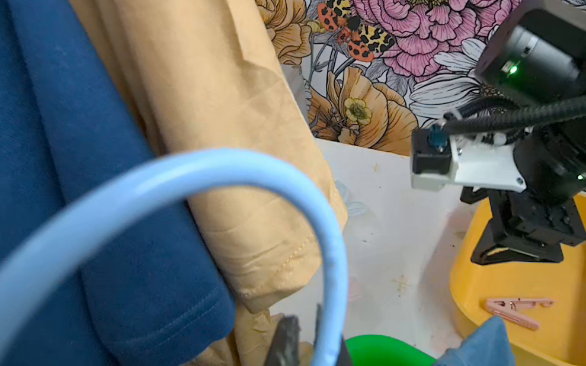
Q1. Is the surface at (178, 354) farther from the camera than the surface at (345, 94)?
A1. no

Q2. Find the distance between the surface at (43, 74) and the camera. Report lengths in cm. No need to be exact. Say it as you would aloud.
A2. fourteen centimetres

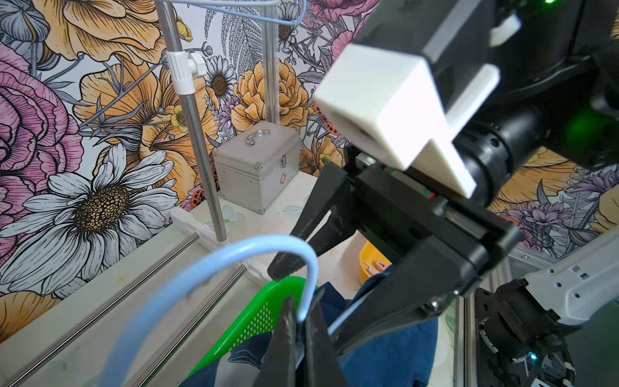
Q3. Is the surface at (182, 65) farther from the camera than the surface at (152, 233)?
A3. no

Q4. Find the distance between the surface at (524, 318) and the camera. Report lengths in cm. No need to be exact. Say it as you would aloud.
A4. thirty-three centimetres

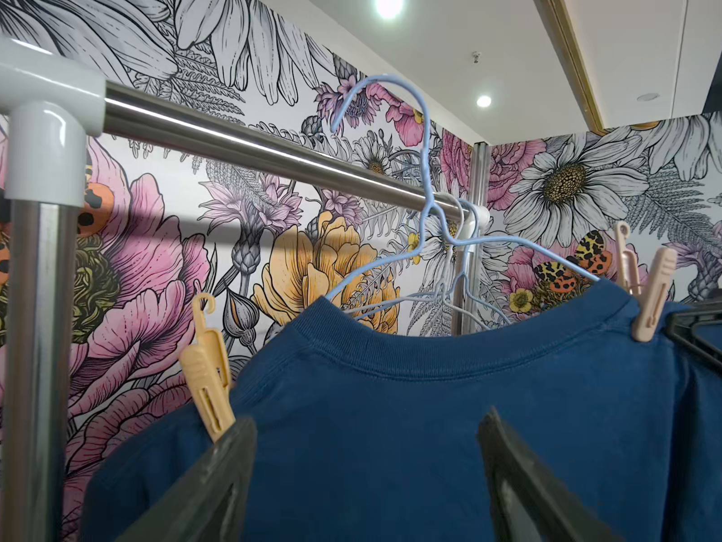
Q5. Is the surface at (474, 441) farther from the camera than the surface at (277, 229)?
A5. no

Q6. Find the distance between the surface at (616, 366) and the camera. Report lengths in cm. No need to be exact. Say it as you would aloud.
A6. twenty centimetres

